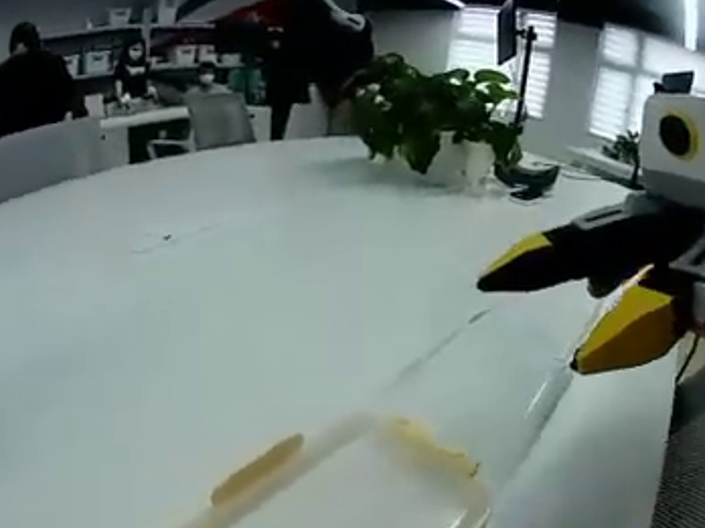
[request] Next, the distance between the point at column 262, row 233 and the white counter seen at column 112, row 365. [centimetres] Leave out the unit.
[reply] 29.7
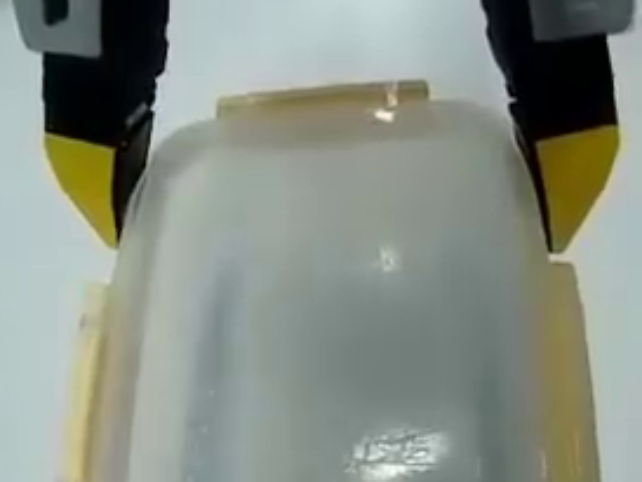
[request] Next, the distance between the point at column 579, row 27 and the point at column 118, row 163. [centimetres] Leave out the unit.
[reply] 11.3
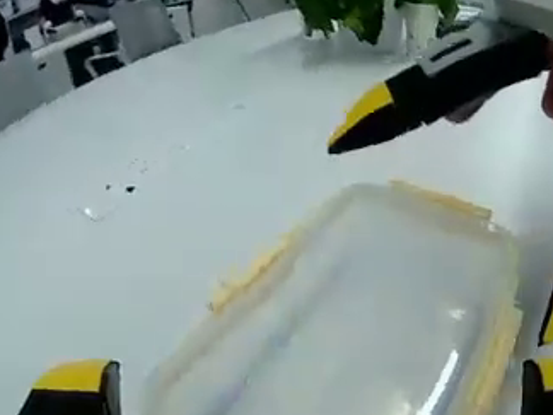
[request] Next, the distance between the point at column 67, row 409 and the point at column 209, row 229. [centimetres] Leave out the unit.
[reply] 23.0
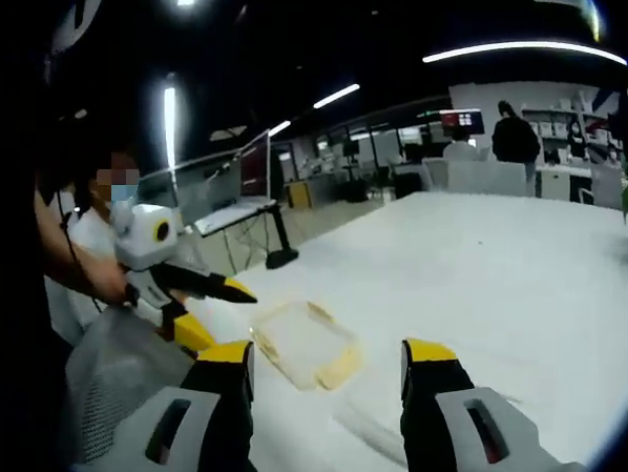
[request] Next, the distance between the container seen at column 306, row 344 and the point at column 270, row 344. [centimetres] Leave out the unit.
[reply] 5.7
